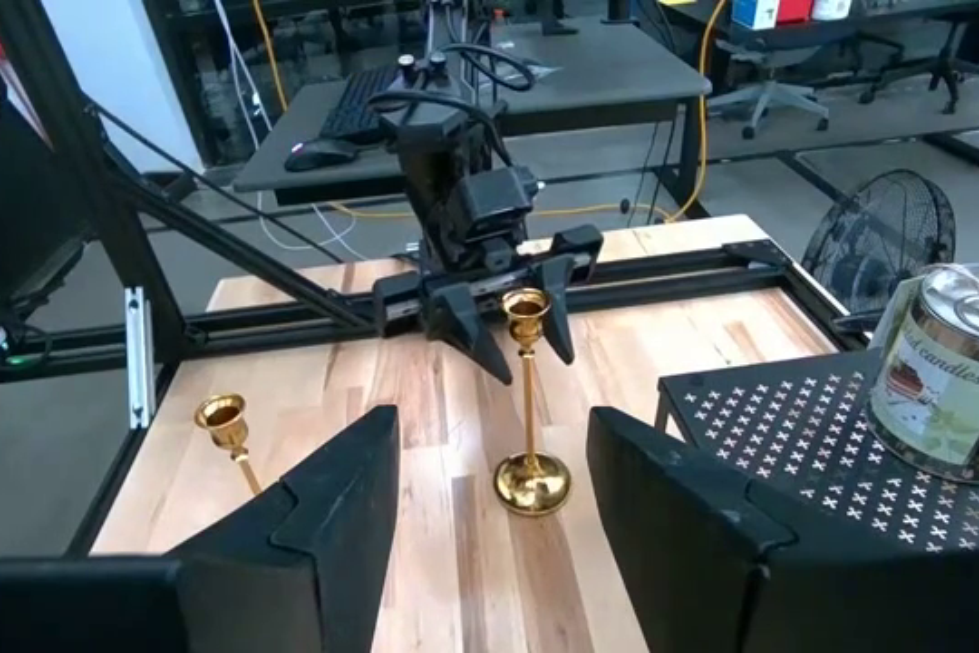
(1) Which direction, right or left, do you sweep the brass candlestick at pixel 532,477 to get it farther from the gripper, as the camera sees it? Answer in JSON.
Solution: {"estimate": "right"}
(2) To move the brass holder at pixel 222,409 closer to the middle of the picture, which way would it have to go, left or right? Answer in JSON.
Solution: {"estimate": "right"}
(3) To get farther from the brass candlestick, which way should the gripper slide sideways in the camera's view, left or right? Answer in JSON.
Solution: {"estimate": "left"}
